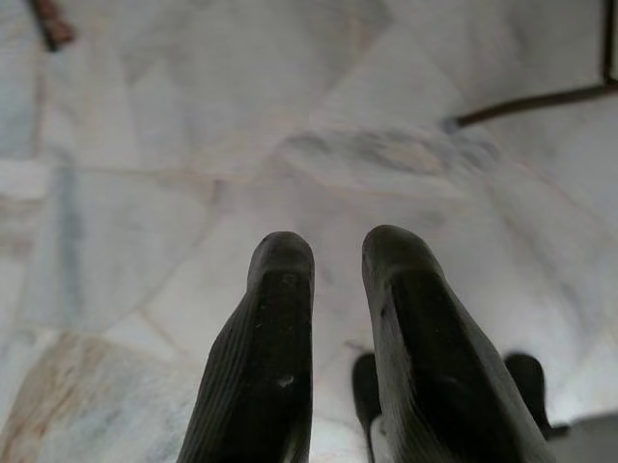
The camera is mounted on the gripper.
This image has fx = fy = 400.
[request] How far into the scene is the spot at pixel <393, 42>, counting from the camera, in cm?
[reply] About 80.8 cm.
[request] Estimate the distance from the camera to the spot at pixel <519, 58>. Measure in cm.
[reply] Roughly 80.6 cm from the viewpoint.
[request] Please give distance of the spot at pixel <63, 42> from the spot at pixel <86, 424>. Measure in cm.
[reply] Approximately 77.7 cm.
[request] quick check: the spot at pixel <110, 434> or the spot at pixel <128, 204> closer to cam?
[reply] I'd say the spot at pixel <110, 434>.
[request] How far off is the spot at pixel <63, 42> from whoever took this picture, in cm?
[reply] Roughly 83.9 cm.
